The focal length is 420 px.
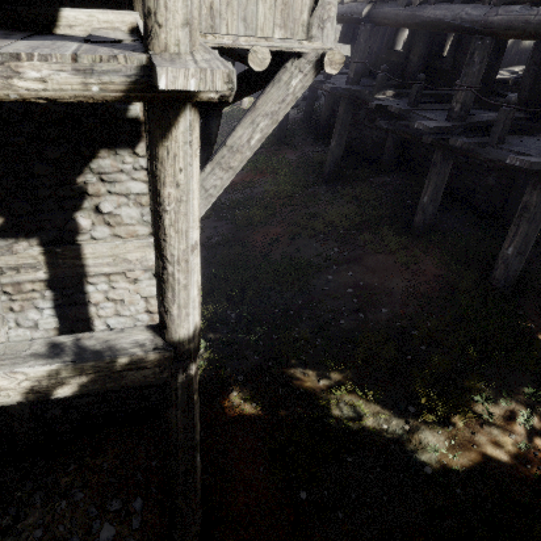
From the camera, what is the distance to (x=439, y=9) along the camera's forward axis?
952 centimetres

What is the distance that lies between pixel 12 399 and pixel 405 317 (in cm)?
681

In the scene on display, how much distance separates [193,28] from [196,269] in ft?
6.83

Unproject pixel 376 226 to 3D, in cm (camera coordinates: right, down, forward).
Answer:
(268, -120, 1121)

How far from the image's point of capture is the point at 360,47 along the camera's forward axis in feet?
39.4

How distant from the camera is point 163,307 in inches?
160

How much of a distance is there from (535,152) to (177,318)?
24.0ft

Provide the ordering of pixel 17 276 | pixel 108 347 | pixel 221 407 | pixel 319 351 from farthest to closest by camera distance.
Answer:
pixel 319 351
pixel 221 407
pixel 17 276
pixel 108 347

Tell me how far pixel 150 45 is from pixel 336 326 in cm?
681

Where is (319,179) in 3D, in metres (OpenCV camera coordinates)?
(1.64, -3.20, 14.50)

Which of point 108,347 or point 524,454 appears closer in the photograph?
point 108,347

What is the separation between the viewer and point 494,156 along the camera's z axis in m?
8.44

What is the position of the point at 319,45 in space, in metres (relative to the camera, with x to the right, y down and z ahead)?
(0.63, -2.95, 5.29)

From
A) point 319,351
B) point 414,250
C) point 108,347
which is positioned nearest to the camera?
point 108,347

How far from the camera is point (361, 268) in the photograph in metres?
9.79

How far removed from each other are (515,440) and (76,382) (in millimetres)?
6214

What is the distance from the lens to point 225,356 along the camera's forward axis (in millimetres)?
8453

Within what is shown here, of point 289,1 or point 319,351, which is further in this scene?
point 319,351

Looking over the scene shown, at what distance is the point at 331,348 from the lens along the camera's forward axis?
8360mm

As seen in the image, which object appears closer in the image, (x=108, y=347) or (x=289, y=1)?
(x=108, y=347)

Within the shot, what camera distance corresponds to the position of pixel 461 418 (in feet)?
22.8

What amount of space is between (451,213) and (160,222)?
9.94m

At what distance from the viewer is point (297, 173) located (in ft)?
49.5
